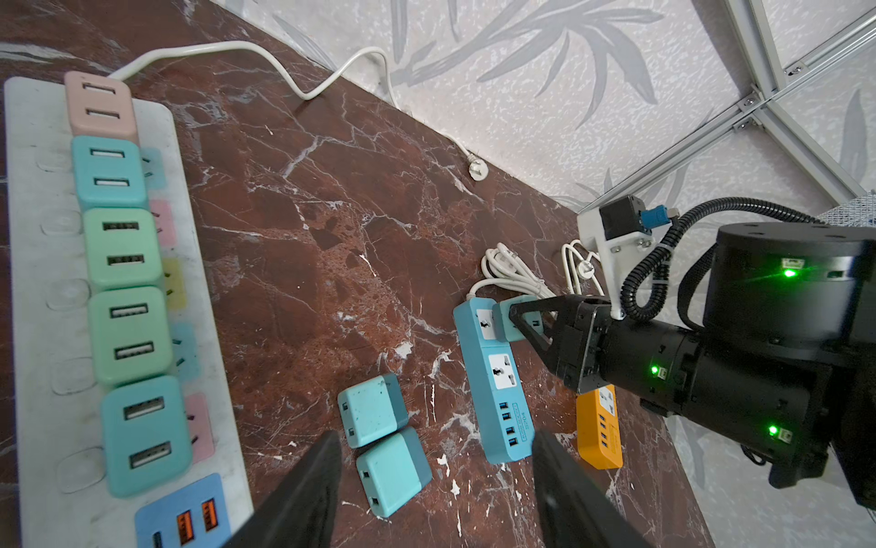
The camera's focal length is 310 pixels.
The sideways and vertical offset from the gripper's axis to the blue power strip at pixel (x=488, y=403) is 53 mm right and 164 mm down.
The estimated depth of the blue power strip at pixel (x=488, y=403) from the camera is 312 mm.
